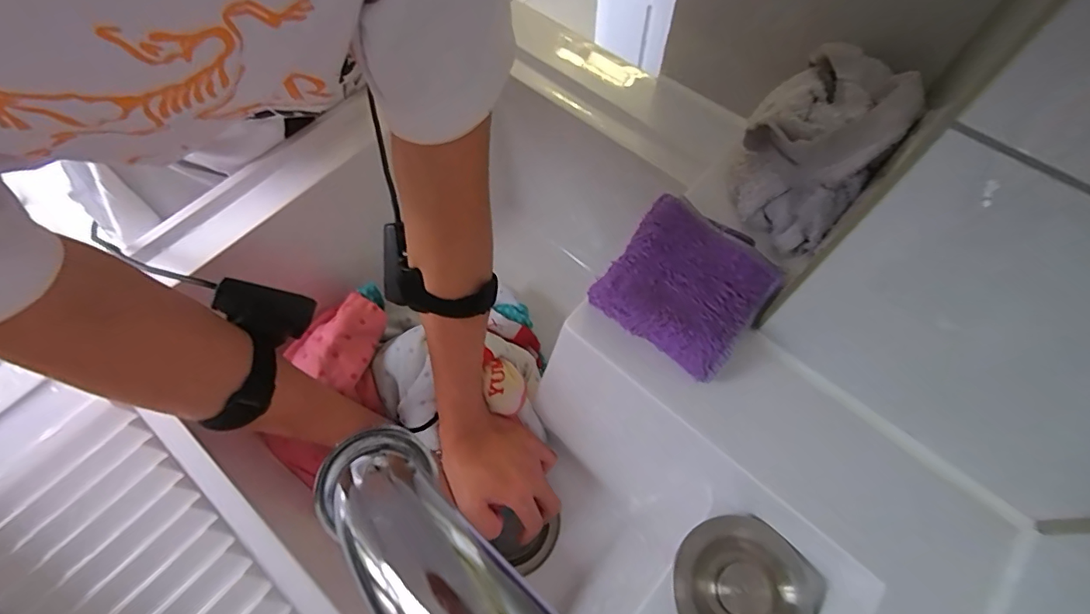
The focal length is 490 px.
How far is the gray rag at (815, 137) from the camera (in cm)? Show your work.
Endpoints: (916, 71), (774, 252)
Physical size ≈ 15.7 cm
Size in the image = √((916 - 774)² + (252 - 71)²) = 230 px
Distance from the camera = focal length × physical size / size in the image = 490 × 15.7 / 230 = 33.4 cm
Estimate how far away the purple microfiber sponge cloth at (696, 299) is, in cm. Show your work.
Endpoints: (632, 236), (749, 325)
Physical size ≈ 9.7 cm
Size in the image = √((749 - 632)² + (325 - 236)²) = 147 px
Distance from the camera = focal length × physical size / size in the image = 490 × 9.7 / 147 = 32.3 cm
